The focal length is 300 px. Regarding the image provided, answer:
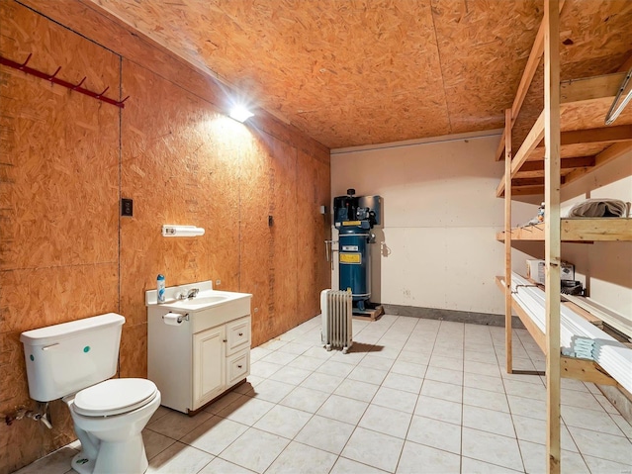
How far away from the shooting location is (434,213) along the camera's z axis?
4.63m

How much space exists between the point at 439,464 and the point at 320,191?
12.9 feet

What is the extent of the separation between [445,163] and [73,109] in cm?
442

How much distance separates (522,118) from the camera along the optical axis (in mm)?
3428

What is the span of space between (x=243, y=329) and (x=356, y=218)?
9.24 ft

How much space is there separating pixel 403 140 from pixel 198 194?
11.1ft

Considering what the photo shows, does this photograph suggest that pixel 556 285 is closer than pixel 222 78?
Yes

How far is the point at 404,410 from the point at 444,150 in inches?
147

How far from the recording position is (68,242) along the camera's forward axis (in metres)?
1.82

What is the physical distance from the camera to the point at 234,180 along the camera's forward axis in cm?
314

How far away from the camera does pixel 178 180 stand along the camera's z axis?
8.25ft

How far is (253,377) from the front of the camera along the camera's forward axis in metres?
2.72

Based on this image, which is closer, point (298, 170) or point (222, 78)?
point (222, 78)

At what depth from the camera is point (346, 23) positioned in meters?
2.14

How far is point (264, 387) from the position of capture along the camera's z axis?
2.54m

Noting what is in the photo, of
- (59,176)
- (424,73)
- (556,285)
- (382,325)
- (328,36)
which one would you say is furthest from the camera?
(382,325)

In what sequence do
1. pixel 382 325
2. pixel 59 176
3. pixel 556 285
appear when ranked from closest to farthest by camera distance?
pixel 556 285, pixel 59 176, pixel 382 325

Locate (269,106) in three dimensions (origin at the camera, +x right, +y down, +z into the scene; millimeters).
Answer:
(-544, -1525, 3495)

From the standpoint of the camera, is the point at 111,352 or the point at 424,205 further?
the point at 424,205

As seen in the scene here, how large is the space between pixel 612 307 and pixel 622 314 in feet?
0.50

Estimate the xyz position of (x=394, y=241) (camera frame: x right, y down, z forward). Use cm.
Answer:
(128, 8, 489)

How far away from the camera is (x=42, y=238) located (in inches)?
67.0

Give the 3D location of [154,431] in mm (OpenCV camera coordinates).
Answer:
(-1052, 1271, 1950)
